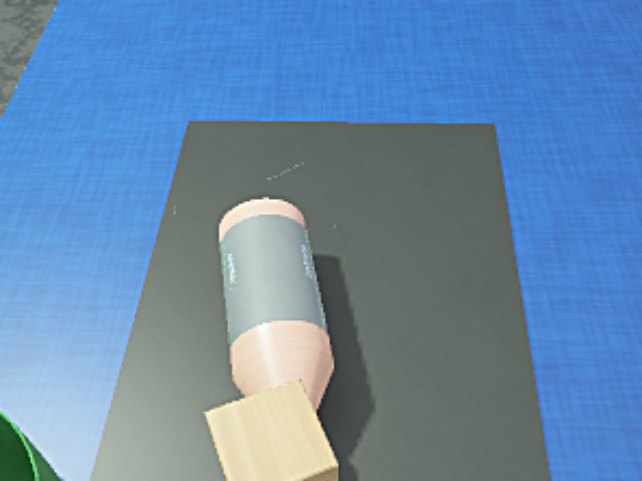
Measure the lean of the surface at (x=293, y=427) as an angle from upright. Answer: 90°
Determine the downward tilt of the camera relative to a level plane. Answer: 49°
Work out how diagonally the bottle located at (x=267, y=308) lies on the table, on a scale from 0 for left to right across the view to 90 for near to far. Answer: 80°
